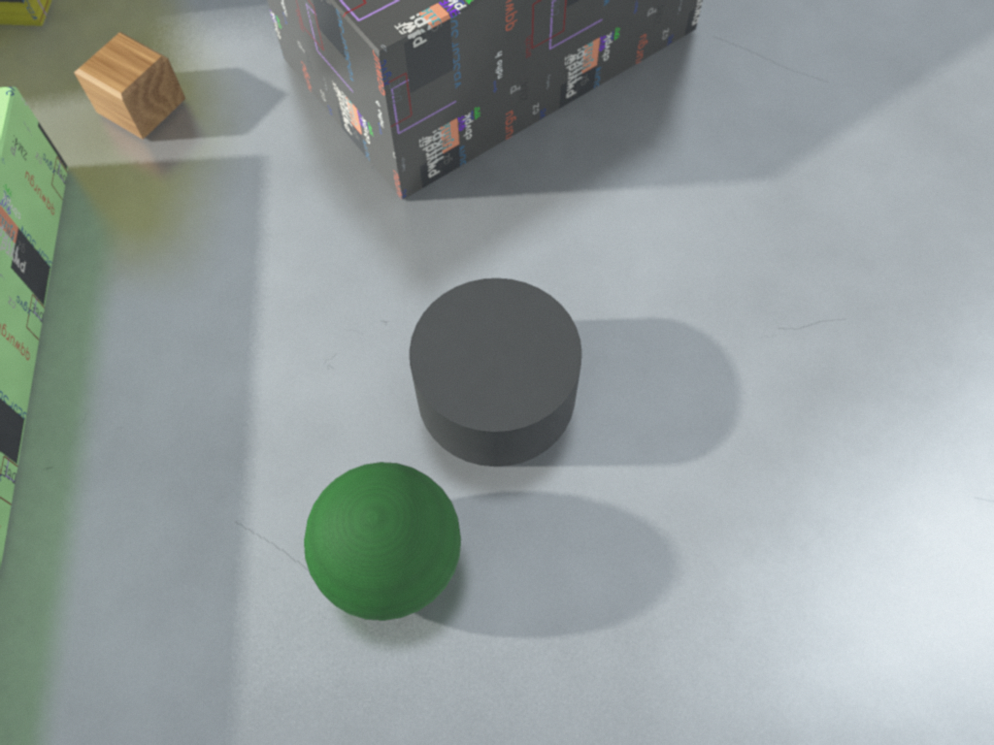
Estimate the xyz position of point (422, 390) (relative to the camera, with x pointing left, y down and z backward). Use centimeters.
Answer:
(2.0, 0.5, -25.2)

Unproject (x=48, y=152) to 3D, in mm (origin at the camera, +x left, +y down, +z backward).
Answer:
(145, -71, -303)

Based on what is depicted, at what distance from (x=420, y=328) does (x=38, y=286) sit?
0.125 m

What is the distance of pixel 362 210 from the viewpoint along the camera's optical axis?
1.018ft

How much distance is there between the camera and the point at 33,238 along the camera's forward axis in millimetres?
290

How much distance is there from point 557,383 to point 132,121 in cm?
17.5

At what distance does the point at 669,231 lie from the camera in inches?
12.03

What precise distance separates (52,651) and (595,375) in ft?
0.549

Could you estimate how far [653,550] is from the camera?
25.9cm

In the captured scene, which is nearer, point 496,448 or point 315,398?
point 496,448

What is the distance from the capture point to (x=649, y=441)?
0.273 meters

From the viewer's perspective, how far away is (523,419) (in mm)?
248

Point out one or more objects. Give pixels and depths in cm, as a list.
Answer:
- cube [131,84]: 30.7 cm
- cylinder [495,371]: 25.5 cm

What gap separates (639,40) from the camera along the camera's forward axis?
326 mm

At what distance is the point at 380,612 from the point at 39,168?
182 mm

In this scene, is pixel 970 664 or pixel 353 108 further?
pixel 353 108

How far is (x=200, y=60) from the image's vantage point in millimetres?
340

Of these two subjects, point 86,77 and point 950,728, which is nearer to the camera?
point 950,728
